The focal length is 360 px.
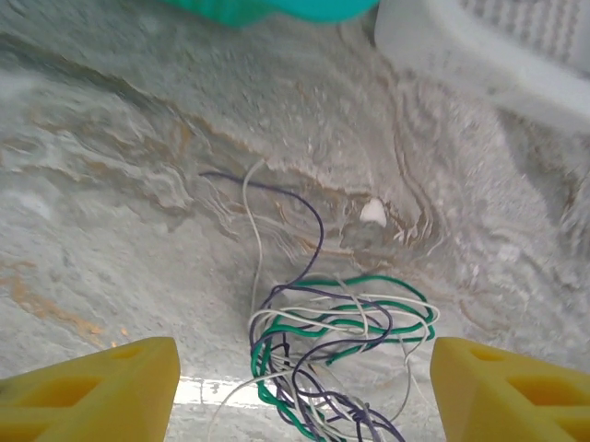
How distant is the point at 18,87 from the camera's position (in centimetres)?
18.1

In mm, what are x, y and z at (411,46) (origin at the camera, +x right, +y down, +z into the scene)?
(61, -96, 197)

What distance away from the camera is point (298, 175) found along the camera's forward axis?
0.764 feet

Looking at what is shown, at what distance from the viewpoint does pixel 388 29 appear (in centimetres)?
20.6

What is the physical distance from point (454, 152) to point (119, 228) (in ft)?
0.773

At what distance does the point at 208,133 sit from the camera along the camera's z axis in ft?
0.699

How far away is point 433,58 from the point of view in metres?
0.200

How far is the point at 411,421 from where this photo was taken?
0.898 feet

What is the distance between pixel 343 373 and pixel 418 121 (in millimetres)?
187

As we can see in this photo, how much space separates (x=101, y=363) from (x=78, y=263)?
14.3 centimetres

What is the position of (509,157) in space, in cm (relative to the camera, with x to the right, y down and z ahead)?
(17.0, -5.2, 29.1)

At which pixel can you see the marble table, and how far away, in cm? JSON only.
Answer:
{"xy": [111, 231], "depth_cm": 19.9}

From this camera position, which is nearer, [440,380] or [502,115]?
[440,380]

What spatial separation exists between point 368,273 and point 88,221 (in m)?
0.177

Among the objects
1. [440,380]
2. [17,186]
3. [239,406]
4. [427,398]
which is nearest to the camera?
[440,380]

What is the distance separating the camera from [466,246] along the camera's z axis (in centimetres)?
28.1

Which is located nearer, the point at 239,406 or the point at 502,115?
the point at 239,406

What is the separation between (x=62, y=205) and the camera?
191mm
